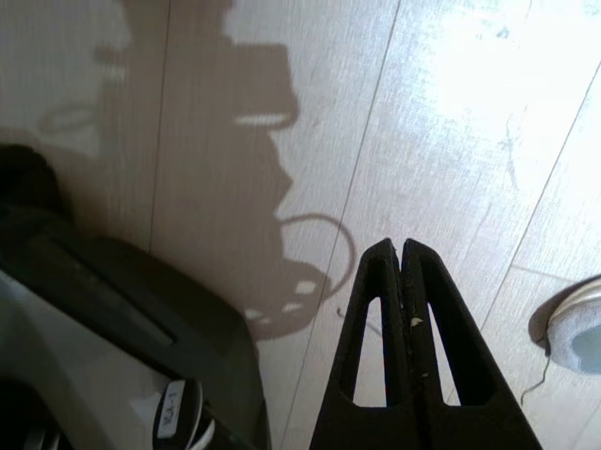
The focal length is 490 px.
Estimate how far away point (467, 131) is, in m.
0.539
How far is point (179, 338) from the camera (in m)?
0.396
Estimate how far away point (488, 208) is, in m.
0.584
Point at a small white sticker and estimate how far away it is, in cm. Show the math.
Position in the image: (174, 390)
Edges: (165, 438), (175, 381)
Span in pixels = √((175 - 165)² + (438 - 381)²) = 58 px
Physical span ≈ 4.2 cm
Depth = focal length × physical span / span in pixels = 490 × 4.2 / 58 = 35.5 cm
